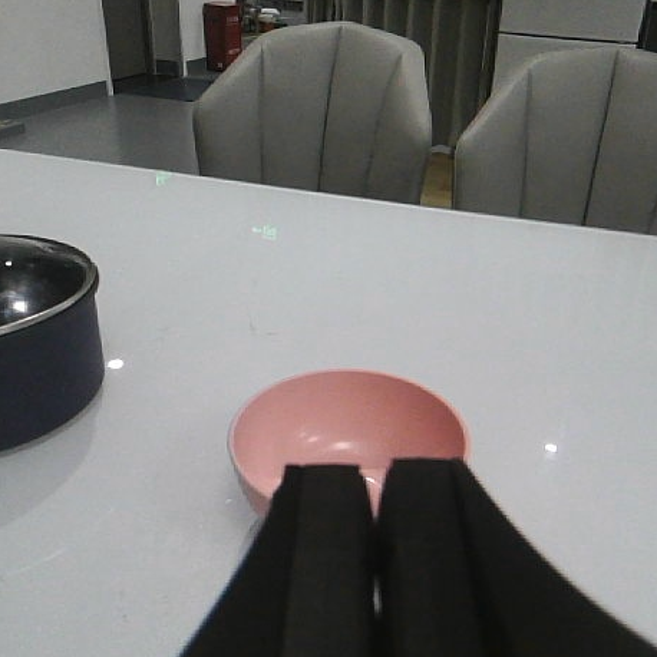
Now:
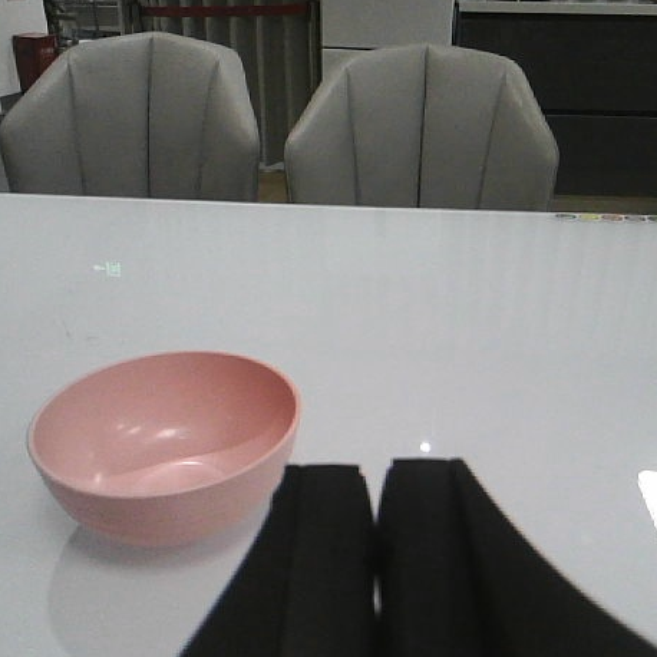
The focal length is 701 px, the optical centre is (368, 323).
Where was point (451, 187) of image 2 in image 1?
[623, 198]
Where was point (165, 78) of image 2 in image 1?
[348, 68]
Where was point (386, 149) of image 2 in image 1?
[559, 154]
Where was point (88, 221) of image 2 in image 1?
[270, 211]
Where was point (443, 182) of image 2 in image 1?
[616, 193]
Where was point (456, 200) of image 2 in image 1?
[628, 212]
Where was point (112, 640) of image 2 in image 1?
hidden
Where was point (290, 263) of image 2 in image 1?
[456, 275]
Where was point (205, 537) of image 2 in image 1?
hidden
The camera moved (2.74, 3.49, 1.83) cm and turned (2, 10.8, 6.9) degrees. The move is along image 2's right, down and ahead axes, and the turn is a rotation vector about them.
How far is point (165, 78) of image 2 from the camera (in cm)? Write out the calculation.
In image 1: (348, 68)
Lens distortion: small
Without the rotation = (348, 68) rotated by (-2, -10.8, -6.9) degrees = (185, 101)
Shift in y = 101 - 78 = 23 px
Pixels from centre = 101 - 323 = -222 px
Depth = (focal length * move down - pixels from centre * move ahead) / shift = (701 * 3.49 - (-222) * 1.83) / 23 = (2446.49 - (-406.26)) / 23 = 2852.75 / 23 = 124.0 cm
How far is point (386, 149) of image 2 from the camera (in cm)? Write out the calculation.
In image 1: (559, 154)
Lens distortion: small
Without the rotation = (559, 154) rotated by (-2, -10.8, -6.9) degrees = (403, 171)
Shift in y = 171 - 149 = 22 px
Pixels from centre = 171 - 323 = -152 px
Depth = (focal length * move down - pixels from centre * move ahead) / shift = (701 * 3.49 - (-152) * 1.83) / 22 = (2446.49 - (-278.16)) / 22 = 2724.65 / 22 = 123.8 cm
